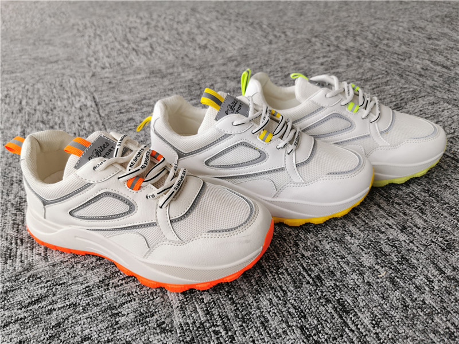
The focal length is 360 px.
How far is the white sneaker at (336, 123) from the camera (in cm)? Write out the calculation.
Edge pixels: (242, 74), (433, 166)
True size across the line of sight ≈ 27.8 cm
Size in pixels = √((433 - 242)² + (166 - 74)²) = 212 px
Depth = focal length · true size / size in pixels = 360 · 27.8 / 212 = 47.2 cm
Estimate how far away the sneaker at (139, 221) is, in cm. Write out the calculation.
Edge pixels: (4, 147), (267, 248)
True size across the line of sight ≈ 27.0 cm
Size in pixels = √((267 - 4)² + (248 - 147)²) = 282 px
Depth = focal length · true size / size in pixels = 360 · 27.0 / 282 = 34.5 cm
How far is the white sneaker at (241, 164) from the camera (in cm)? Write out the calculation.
Edge pixels: (154, 104), (359, 204)
True size across the line of sight ≈ 26.2 cm
Size in pixels = √((359 - 154)² + (204 - 104)²) = 228 px
Depth = focal length · true size / size in pixels = 360 · 26.2 / 228 = 41.4 cm
